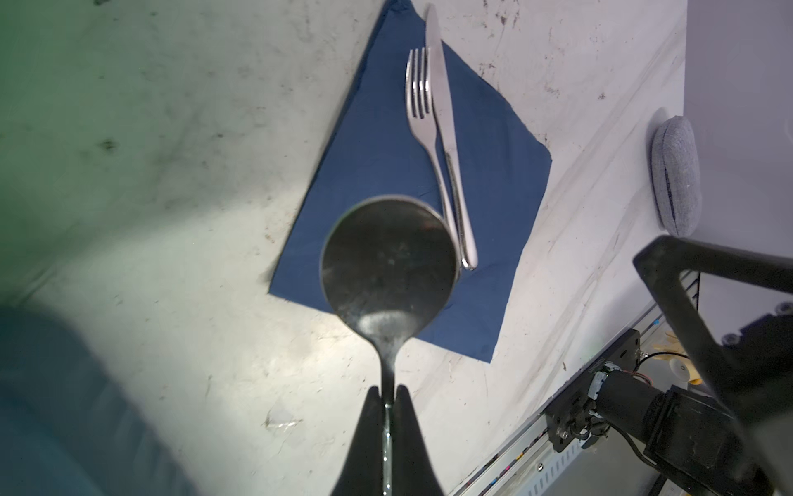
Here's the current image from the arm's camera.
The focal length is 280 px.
To the gripper's fingertips, which is closer: the knife seen at <442, 95> or the dark navy paper napkin seen at <376, 160>?
dark navy paper napkin
Robot gripper question: is the fork seen at <416, 76> within 45 cm of the fingertips in a straight line? (Y/N)
Y
